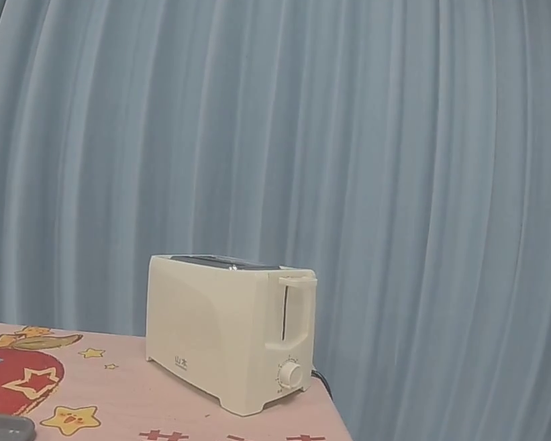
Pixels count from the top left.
Of the two, the spot at <233, 348> and the spot at <121, 292>, the one nearest the camera is the spot at <233, 348>.
The distance between the lens and the spot at <533, 386> is 114.3 cm.
Measured from the camera, the spot at <102, 268> is 103.5 cm away.
The distance from the spot at <425, 127> to the spot at <102, 268> is 115.6 cm.
From where the picture was taken, the spot at <541, 180> is about 117.3 cm away.
As far as I can tell, the spot at <523, 127> is 117.3 cm from the camera.
In camera coordinates, the spot at <425, 127> has a depth of 114.4 cm.
